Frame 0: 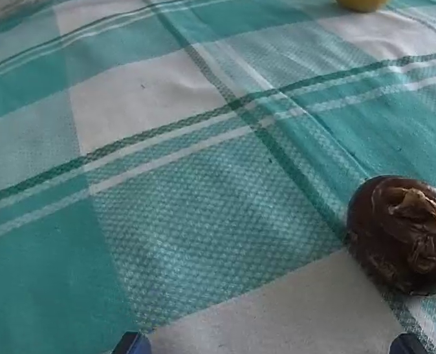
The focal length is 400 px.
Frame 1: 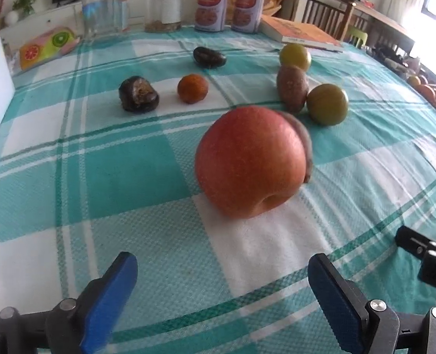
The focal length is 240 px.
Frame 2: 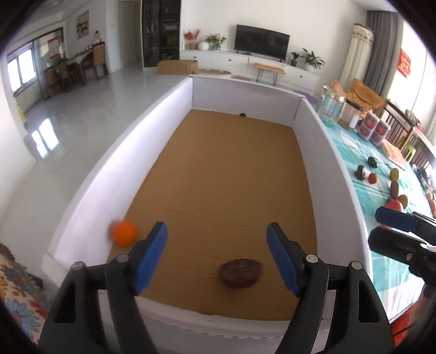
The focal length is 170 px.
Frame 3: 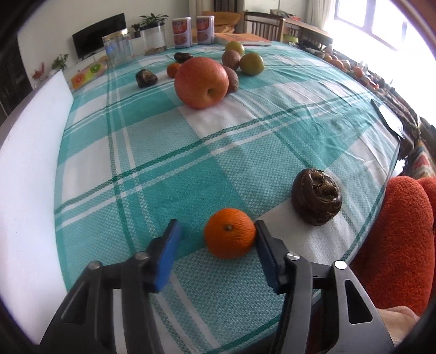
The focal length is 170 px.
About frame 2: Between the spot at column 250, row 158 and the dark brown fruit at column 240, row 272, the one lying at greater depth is the spot at column 250, row 158.
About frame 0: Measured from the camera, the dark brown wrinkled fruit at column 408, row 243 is 113 mm away.
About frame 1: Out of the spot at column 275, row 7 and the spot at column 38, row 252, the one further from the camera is the spot at column 275, row 7.
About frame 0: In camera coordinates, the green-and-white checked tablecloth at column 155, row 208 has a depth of 158 mm.
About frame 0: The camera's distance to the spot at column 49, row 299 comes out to 134 mm.
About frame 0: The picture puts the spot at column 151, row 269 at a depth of 139 mm.
